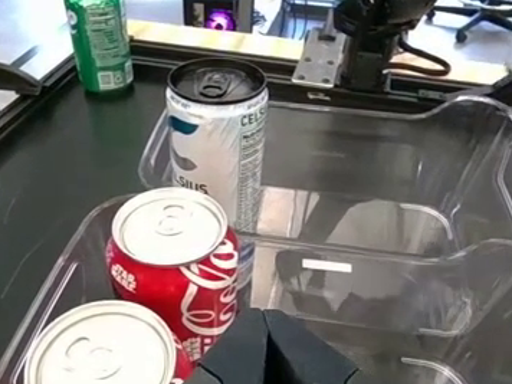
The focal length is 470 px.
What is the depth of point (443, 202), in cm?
42.1
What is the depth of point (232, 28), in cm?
202.6
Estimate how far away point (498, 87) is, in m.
0.516
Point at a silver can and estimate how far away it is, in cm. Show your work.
Pixel: (217, 95)
Opposite edges: (171, 142), (264, 149)
Size in pixels = √((264 − 171)² + (149 − 142)²) = 93 px
Real size ≈ 5.3 cm
Distance = focal length × real size ÷ size in pixels = 470 × 5.3 ÷ 93 = 26.8 cm
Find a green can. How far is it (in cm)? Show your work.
Pixel: (89, 16)
Opposite edges: (72, 42), (126, 35)
Size in pixels = √((126 − 72)² + (42 − 35)²) = 54 px
Real size ≈ 6.2 cm
Distance = focal length × real size ÷ size in pixels = 470 × 6.2 ÷ 54 = 54.0 cm
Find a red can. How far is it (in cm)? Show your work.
Pixel: (108, 364)
Opposite edges: (26, 360), (189, 360)
Size in pixels = 189 − 26 = 163 px
Real size ≈ 5.9 cm
Distance = focal length × real size ÷ size in pixels = 470 × 5.9 ÷ 163 = 17.0 cm
